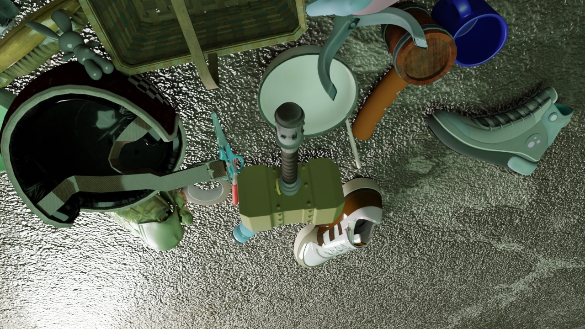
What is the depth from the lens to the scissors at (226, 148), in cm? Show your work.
Edges: (211, 113), (240, 171)
True size across the line of sight ~ 11.6 cm
Size in pixels = sqrt((240 - 211)**2 + (171 - 113)**2) = 65 px
Focal length ~ 420 px
Depth = focal length * true size / size in pixels = 420 * 11.6 / 65 = 75.0 cm
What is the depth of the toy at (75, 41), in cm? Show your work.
Edges: (30, 21), (97, 80)
True size across the line of sight ~ 10.6 cm
Size in pixels = sqrt((97 - 30)**2 + (80 - 21)**2) = 89 px
Depth = focal length * true size / size in pixels = 420 * 10.6 / 89 = 50.0 cm
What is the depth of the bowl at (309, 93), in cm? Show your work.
Edges: (257, 90), (358, 90)
True size across the line of sight ~ 15.7 cm
Size in pixels = 358 - 257 = 101 px
Depth = focal length * true size / size in pixels = 420 * 15.7 / 101 = 65.3 cm
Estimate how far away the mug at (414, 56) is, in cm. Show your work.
Edges: (392, 5), (451, 67)
True size across the line of sight ~ 12.3 cm
Size in pixels = sqrt((451 - 392)**2 + (67 - 5)**2) = 86 px
Depth = focal length * true size / size in pixels = 420 * 12.3 / 86 = 60.1 cm
